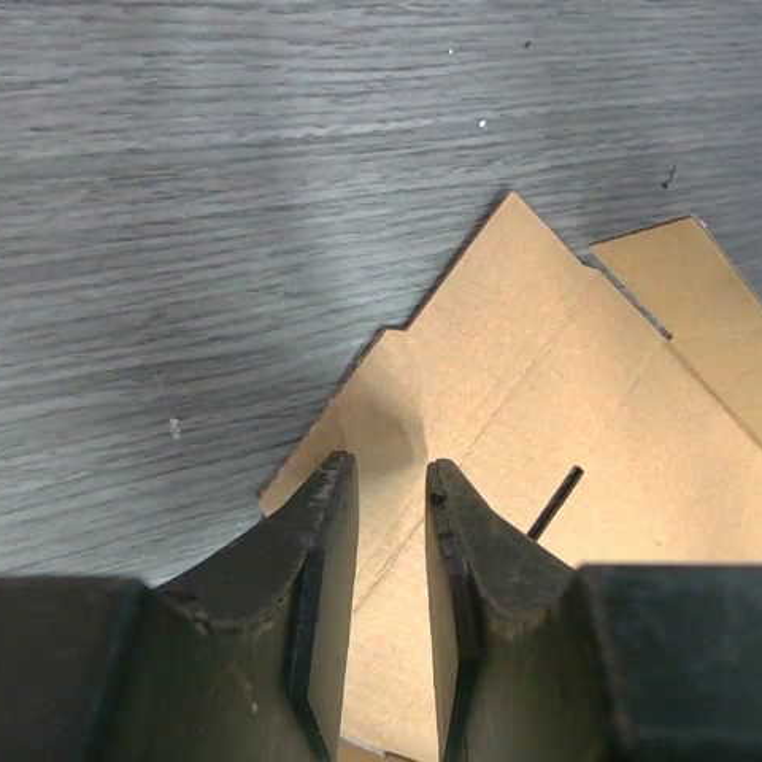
Give me the side offset to the cardboard box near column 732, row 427, measured from the fingertips.
[A] right 10.1 cm
[B] left 10.1 cm
A
What's the camera's distance to the cardboard box?
[A] 31.3 cm
[B] 20.1 cm
B
